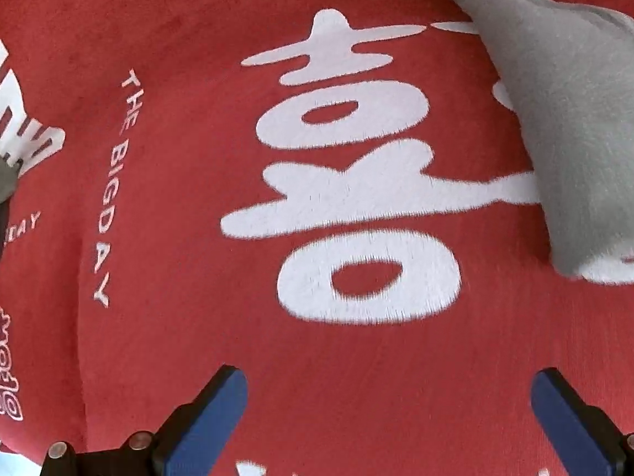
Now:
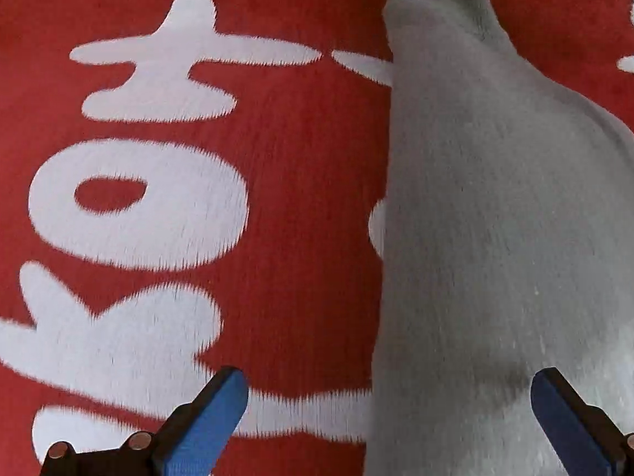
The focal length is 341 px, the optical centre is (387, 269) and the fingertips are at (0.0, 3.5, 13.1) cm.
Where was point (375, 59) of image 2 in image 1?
[459, 22]
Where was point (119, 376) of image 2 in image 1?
[366, 200]
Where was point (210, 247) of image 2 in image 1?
[412, 119]
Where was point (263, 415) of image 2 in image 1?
[470, 197]
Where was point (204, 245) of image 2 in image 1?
[408, 119]
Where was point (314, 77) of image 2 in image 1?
[428, 38]
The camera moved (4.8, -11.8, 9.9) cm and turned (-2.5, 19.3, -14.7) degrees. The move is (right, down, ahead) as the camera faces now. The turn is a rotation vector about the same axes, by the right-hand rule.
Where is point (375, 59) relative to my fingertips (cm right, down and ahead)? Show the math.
Match in image 1: (459, 22)
Lens distortion: too large to triangulate
Estimated depth ~ 18.2 cm
Right of the camera ~ -0.8 cm
Down from the camera ~ -12.9 cm
From the fingertips = (right, down, depth) - fingertips = (-0.8, -12.9, 18.2) - (0.0, 3.5, 13.1) = (-0.8, -16.4, 5.1) cm
Between the fingers? no
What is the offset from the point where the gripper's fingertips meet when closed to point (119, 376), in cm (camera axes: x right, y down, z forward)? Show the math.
Match in image 1: (366, 200)
Lens distortion: too large to triangulate
Estimated depth ~ 11.5 cm
Right of the camera ~ -12.4 cm
Down from the camera ~ 4.9 cm
From the fingertips = (right, down, depth) - fingertips = (-12.4, 4.9, 11.5) - (0.0, 3.5, 13.1) = (-12.4, 1.4, -1.6) cm
Between the fingers? no
